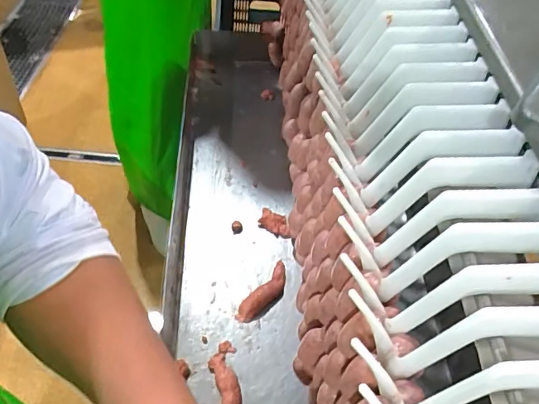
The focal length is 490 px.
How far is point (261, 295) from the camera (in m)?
0.759
